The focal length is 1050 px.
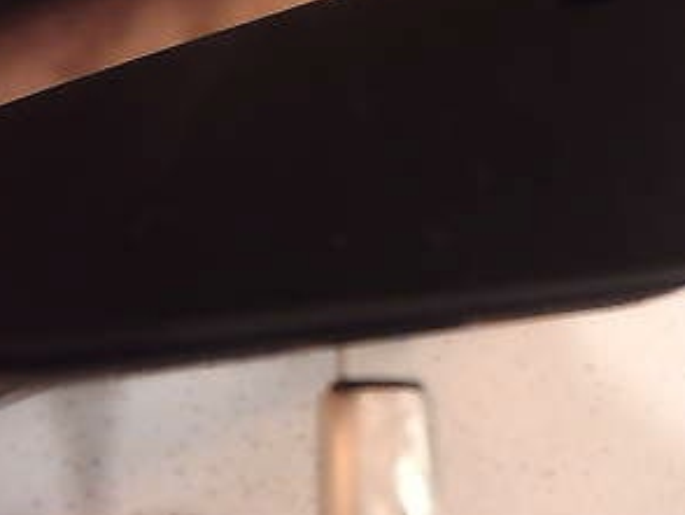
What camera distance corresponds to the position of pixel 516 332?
0.779ft

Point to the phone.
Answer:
(290, 138)

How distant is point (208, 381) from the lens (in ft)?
0.625

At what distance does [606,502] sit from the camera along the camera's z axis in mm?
226

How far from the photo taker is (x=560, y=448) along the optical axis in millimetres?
227

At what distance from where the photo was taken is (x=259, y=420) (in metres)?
0.192

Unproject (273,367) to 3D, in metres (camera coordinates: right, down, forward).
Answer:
(-0.013, 0.020, 0.199)

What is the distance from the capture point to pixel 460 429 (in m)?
0.215

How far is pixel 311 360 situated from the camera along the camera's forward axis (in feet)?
0.670

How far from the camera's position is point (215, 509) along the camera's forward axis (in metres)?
0.179
